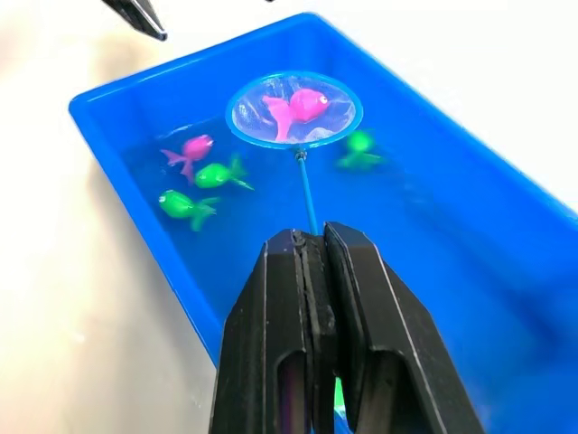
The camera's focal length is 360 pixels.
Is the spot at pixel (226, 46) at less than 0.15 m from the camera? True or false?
False

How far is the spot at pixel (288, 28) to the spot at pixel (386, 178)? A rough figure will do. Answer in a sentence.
The Euclidean distance from the spot at pixel (288, 28) to the spot at pixel (386, 178) measures 0.13 m.

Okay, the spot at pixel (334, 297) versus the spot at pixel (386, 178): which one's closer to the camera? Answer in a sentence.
Depth-wise, of the spot at pixel (334, 297) and the spot at pixel (386, 178), the nearer is the spot at pixel (334, 297).

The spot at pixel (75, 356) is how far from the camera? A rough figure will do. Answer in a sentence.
The spot at pixel (75, 356) sits 0.20 m from the camera.

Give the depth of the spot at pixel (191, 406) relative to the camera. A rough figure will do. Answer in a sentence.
From where the picture was taken, the spot at pixel (191, 406) is about 0.19 m away.

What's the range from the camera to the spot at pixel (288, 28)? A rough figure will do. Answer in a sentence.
Along the camera's viewing axis, the spot at pixel (288, 28) is 0.26 m out.

